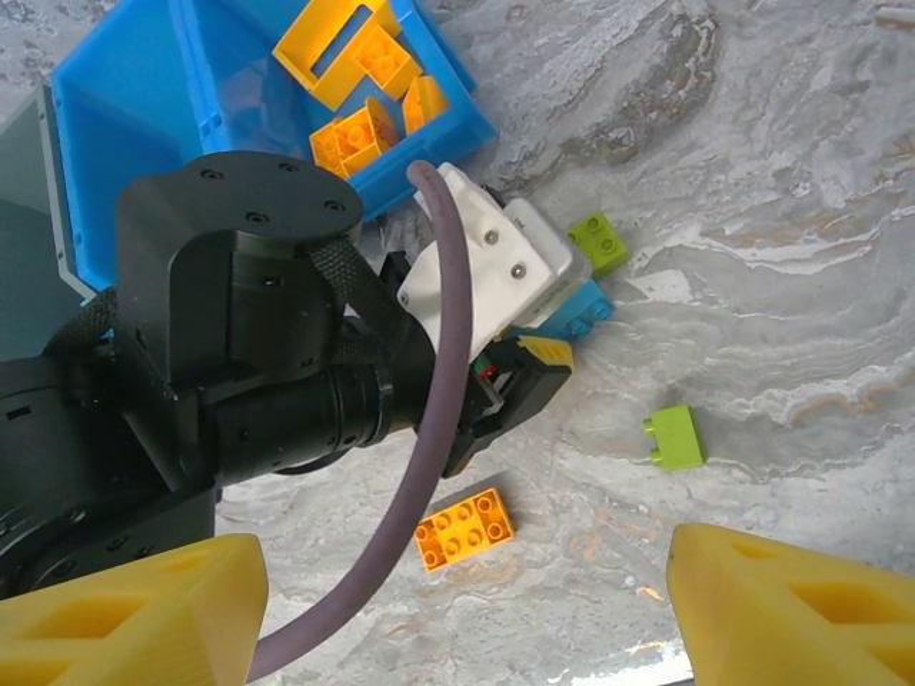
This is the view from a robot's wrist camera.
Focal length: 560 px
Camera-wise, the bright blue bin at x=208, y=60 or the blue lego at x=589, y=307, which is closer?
the blue lego
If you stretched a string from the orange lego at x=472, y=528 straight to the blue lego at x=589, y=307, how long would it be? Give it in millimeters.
~150 mm
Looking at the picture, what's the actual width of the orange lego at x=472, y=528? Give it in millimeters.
~30 mm
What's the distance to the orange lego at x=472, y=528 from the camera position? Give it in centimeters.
~34.0 cm
